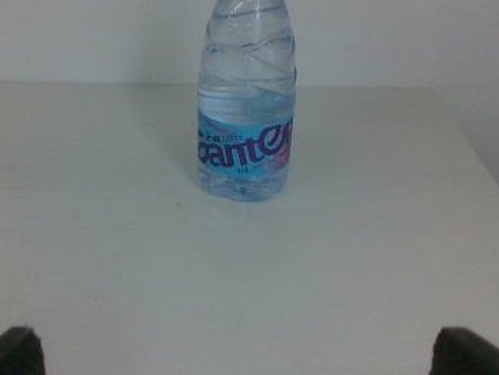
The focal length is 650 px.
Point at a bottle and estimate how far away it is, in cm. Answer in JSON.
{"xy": [248, 76], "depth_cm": 40.8}
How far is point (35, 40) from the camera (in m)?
0.627
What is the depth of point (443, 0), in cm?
59.6
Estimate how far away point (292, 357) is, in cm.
32.8
